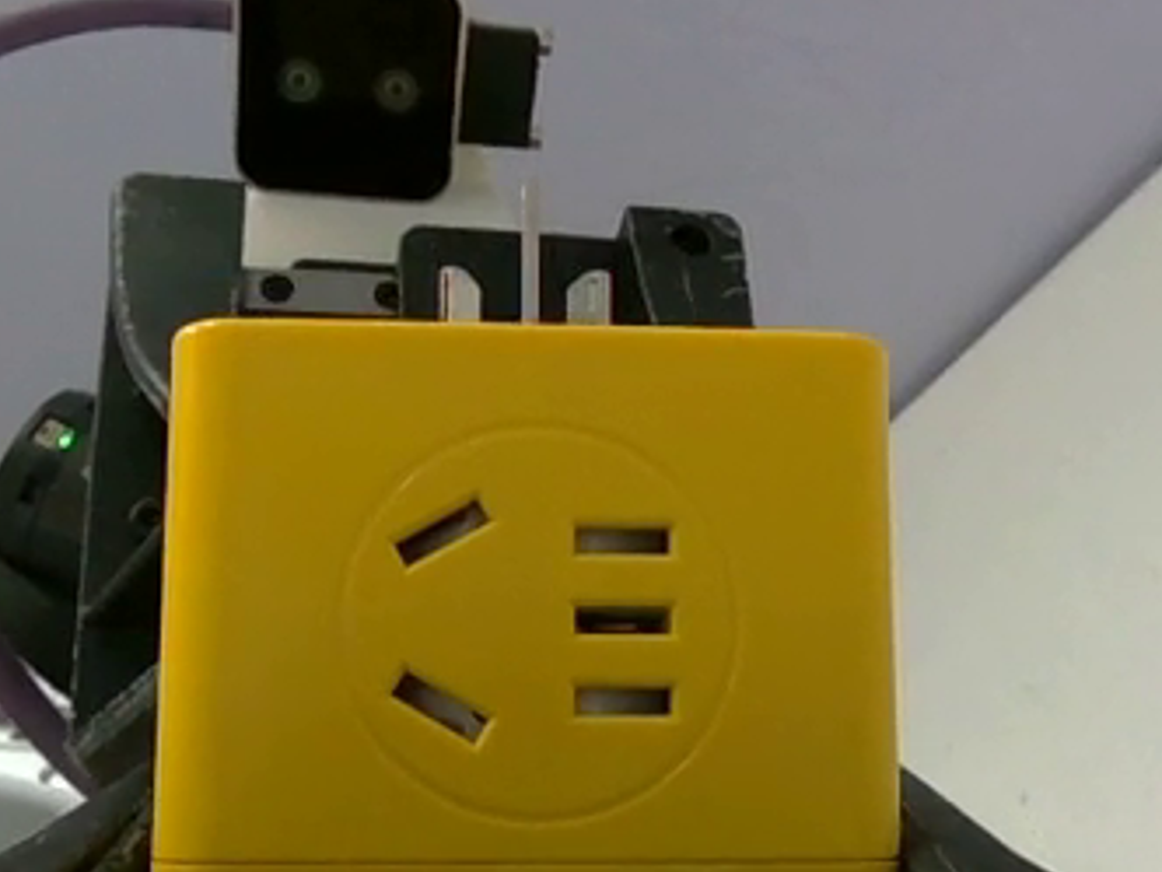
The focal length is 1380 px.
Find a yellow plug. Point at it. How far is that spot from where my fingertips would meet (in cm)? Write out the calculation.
Where the fingertips would meet: at (531, 770), depth: about 14.9 cm
Yellow plug: at (526, 709), depth: about 10.5 cm
Forward = object depth - fingertip depth = 10.5 - 14.9 = -4.4 cm
Right of the fingertips: about 0.1 cm
Down from the fingertips: about -1.0 cm
Straight-line distance = sqrt(forward^2 + right^2 + down^2) = sqrt((-4.4)^2 + 0.1^2 + (-1.0)^2) = 4.5 cm
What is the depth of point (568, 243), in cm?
25.1
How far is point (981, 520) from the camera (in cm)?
56.9
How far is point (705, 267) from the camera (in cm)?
23.9
